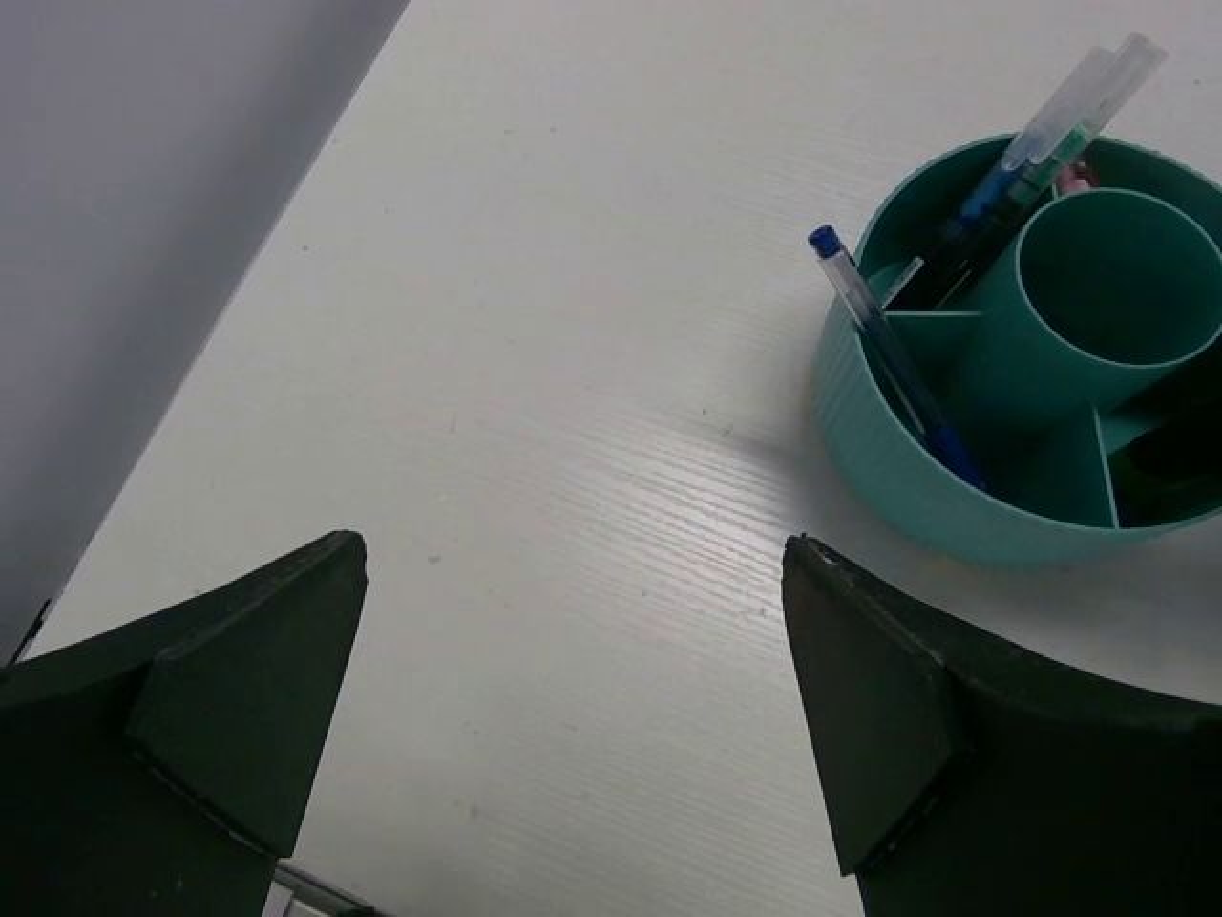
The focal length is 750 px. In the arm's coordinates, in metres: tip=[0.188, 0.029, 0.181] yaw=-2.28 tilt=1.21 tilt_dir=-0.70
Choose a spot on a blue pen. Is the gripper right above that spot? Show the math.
Blue pen: pixel (829, 253)
Spot straight below the gripper: (596, 639)
Error right in the image: about 0.076 m
Error up in the image: about 0.105 m
Image right, in the arm's axes = (cos(yaw), sin(yaw)) = (cos(-2.28), sin(-2.28)) = (-0.651, -0.759)
Image up, in the arm's axes = (-sin(yaw), cos(yaw)) = (0.759, -0.651)
Move = error right * image right + error up * image up = 0.076 * (-0.651, -0.759) + 0.105 * (0.759, -0.651) = (0.030, -0.126) m
Target = tip + move = (0.188, 0.029) + (0.030, -0.126) = (0.218, -0.097) m
Distance to move = sqrt(0.030^2 + (-0.126)^2) = 0.130 m
Lined up (within 0.02 m)? 0.130 >= 0.02, so no
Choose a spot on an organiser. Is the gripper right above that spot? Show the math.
Organiser: pixel (1028, 488)
Spot straight below the gripper: (596, 639)
Error right in the image: about 0.159 m
Error up in the image: about 0.047 m
Image right, in the arm's axes = (cos(yaw), sin(yaw)) = (cos(-2.28), sin(-2.28)) = (-0.651, -0.759)
Image up, in the arm's axes = (-sin(yaw), cos(yaw)) = (0.759, -0.651)
Move = error right * image right + error up * image up = 0.159 * (-0.651, -0.759) + 0.047 * (0.759, -0.651) = (-0.068, -0.151) m
Target = tip + move = (0.188, 0.029) + (-0.068, -0.151) = (0.120, -0.122) m
Distance to move = sqrt((-0.068)^2 + (-0.151)^2) = 0.166 m
Lined up (within 0.02 m)? 0.166 >= 0.02, so no
